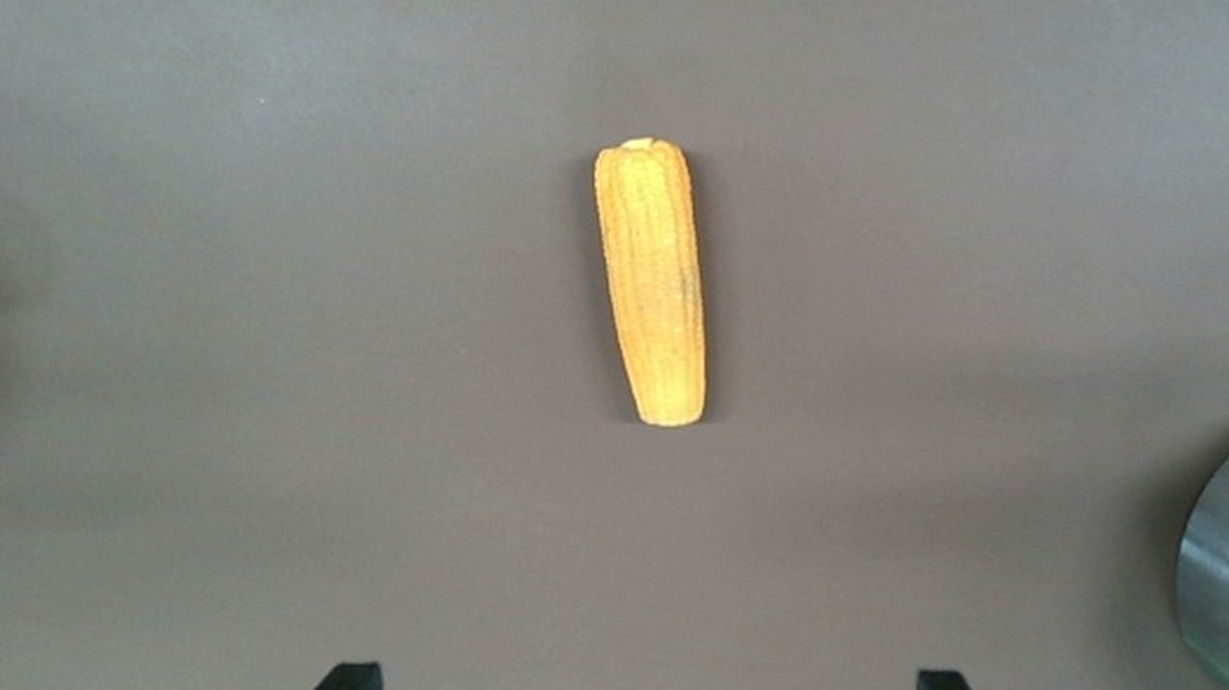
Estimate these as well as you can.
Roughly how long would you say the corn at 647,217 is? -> About 15.2 cm.
